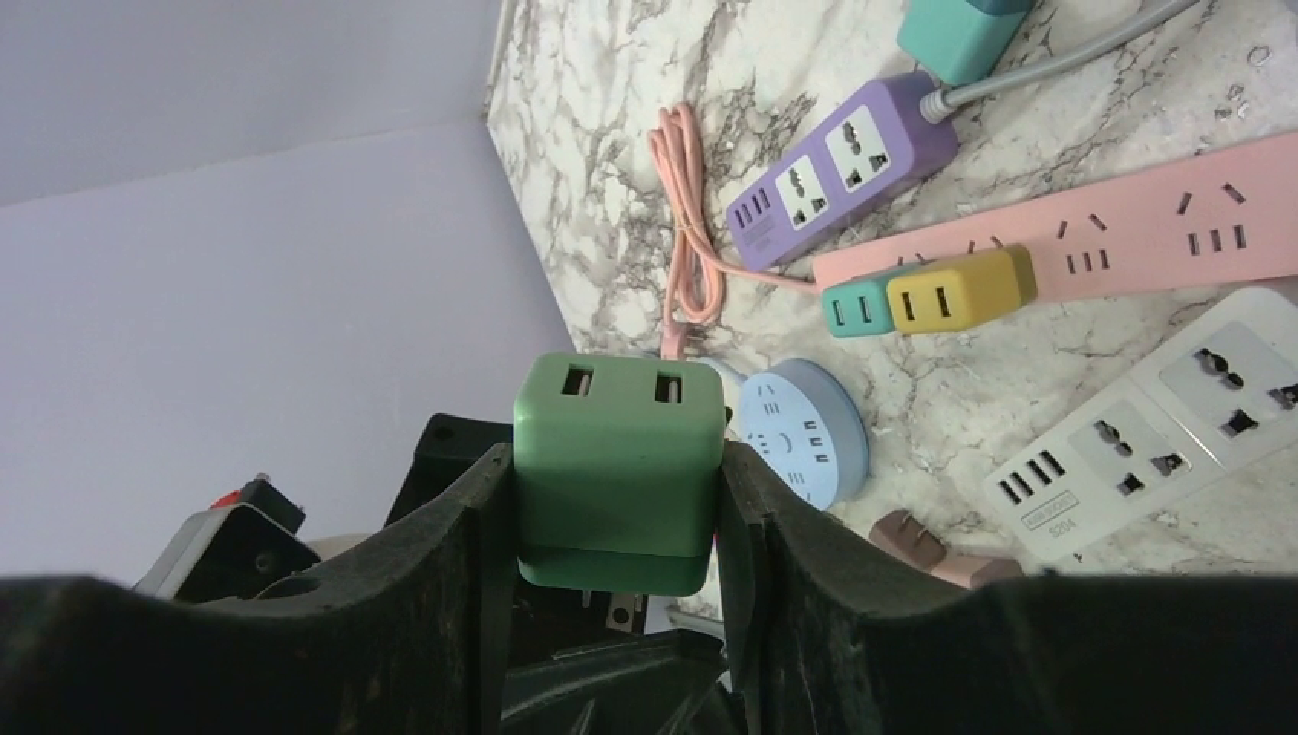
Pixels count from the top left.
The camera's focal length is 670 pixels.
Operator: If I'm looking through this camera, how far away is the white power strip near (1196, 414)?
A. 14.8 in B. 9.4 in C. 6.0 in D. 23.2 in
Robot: B
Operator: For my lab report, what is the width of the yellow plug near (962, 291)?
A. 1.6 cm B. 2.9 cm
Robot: B
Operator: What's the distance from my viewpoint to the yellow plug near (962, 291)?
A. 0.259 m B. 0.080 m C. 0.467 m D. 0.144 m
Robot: A
